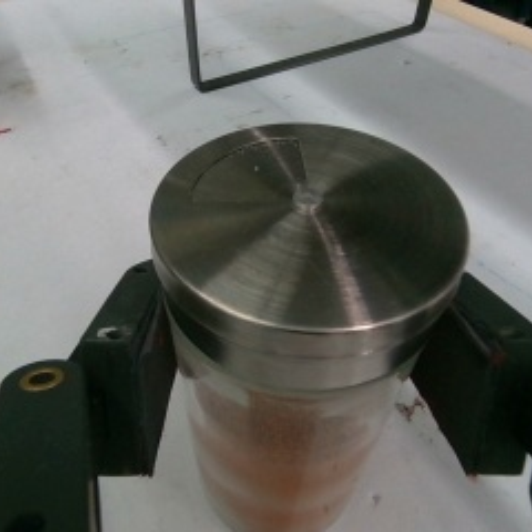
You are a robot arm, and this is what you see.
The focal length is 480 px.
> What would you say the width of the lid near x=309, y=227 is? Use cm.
It's about 4 cm across.
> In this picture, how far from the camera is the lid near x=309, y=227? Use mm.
I'd say 61 mm.
